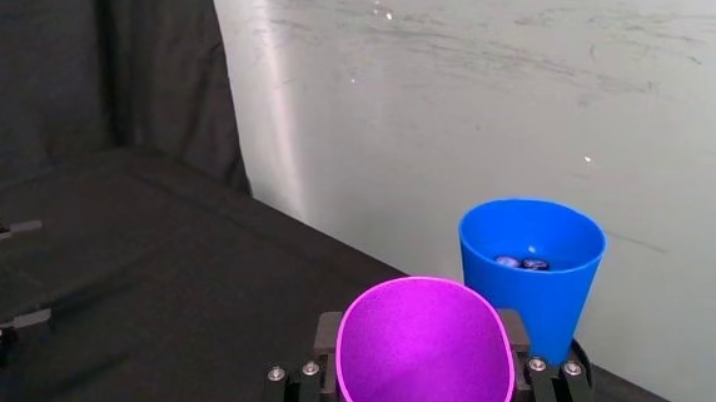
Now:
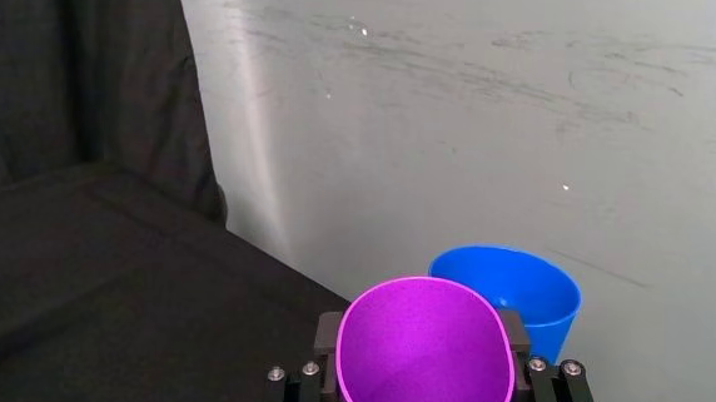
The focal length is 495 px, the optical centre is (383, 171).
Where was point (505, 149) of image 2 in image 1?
[527, 124]
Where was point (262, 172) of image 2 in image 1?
[285, 158]
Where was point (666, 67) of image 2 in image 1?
[685, 37]
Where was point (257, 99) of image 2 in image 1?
[281, 87]
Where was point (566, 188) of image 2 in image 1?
[588, 160]
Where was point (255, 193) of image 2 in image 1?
[279, 179]
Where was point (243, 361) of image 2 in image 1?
[292, 315]
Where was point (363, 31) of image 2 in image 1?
[388, 16]
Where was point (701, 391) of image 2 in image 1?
out of view
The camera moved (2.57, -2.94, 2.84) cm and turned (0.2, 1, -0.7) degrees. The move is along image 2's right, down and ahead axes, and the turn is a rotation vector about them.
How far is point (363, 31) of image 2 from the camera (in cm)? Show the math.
In image 1: (388, 16)
Lens distortion: small
With the camera's turn undone = (388, 16) rotated by (-0.2, -1, 0.7) degrees = (381, 18)
Parallax in x = 381 - 363 = 18 px
Pixels from centre = 381 - 383 = -2 px
Depth = (focal length * move right - pixels from centre * move ahead) / parallax = (495 * 2.57 - (-2) * 2.84) / 18 = (1272.15 - (-5.68)) / 18 = 1277.83 / 18 = 71.0 cm
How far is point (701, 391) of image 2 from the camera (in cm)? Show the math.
In image 1: out of view, so can't triangulate
Estimated depth ~ 55.0 cm
